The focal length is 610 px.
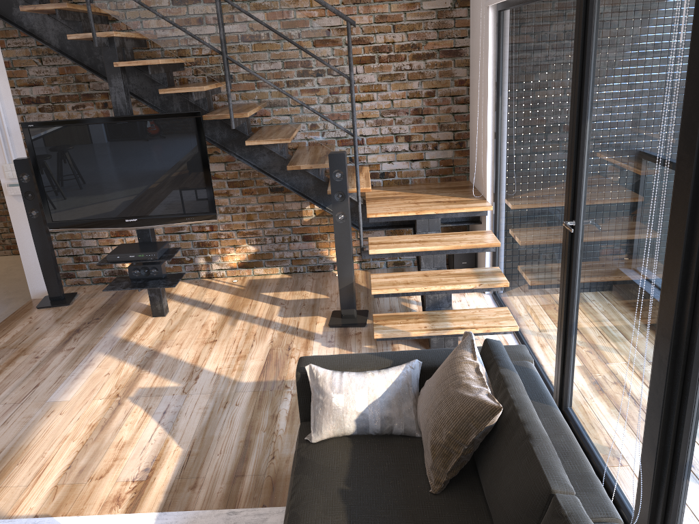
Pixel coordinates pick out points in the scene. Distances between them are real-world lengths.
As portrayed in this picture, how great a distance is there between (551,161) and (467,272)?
1180 millimetres

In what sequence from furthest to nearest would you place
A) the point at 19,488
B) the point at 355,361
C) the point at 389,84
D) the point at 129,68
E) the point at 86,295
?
the point at 86,295 → the point at 389,84 → the point at 129,68 → the point at 19,488 → the point at 355,361

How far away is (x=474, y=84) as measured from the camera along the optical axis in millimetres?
4613

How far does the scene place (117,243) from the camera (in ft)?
17.3

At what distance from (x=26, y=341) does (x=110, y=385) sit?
1.13m

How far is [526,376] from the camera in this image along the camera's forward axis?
2.36 meters

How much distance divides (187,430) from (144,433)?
23 cm

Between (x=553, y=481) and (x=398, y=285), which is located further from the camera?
(x=398, y=285)

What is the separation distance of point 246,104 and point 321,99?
1.10 meters

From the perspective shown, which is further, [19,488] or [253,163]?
[253,163]

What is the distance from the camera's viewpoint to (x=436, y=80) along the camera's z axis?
4.80 m

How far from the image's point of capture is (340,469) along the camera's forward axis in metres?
2.21

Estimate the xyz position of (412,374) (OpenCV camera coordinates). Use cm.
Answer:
(25, 42, 244)

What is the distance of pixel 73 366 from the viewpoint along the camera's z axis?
3961 mm

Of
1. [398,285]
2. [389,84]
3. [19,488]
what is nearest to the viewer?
[19,488]

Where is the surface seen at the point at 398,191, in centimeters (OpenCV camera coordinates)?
(40, -64, 486)

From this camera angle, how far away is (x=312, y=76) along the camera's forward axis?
388cm

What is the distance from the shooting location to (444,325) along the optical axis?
3.75m

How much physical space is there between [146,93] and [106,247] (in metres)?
1.55

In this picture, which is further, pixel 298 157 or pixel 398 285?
pixel 298 157

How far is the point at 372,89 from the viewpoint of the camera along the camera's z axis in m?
4.83

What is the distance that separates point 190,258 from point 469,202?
249 cm

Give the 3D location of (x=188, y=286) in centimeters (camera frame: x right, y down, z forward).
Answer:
(-139, 13, 524)
